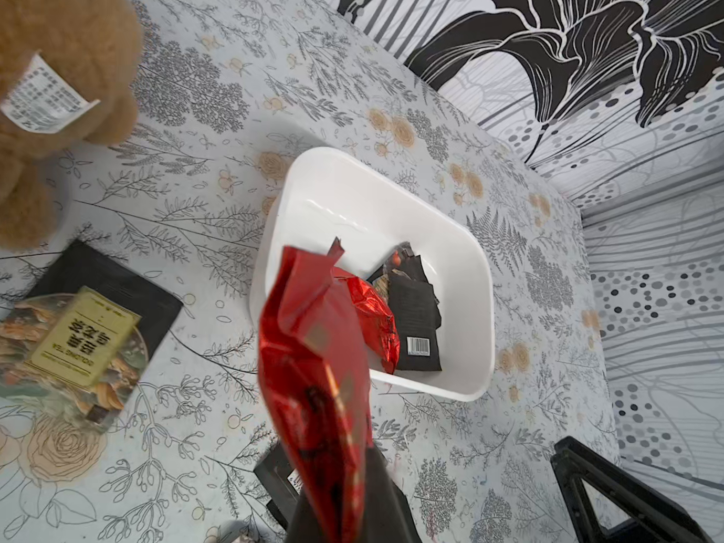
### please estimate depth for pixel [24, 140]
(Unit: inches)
About 6 in

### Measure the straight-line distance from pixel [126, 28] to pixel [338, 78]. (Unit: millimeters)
About 276 mm

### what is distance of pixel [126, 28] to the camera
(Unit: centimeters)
About 17 cm

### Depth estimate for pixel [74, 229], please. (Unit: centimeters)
About 22 cm

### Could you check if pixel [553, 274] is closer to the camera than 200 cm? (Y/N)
Y

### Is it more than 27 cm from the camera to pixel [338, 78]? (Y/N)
Y

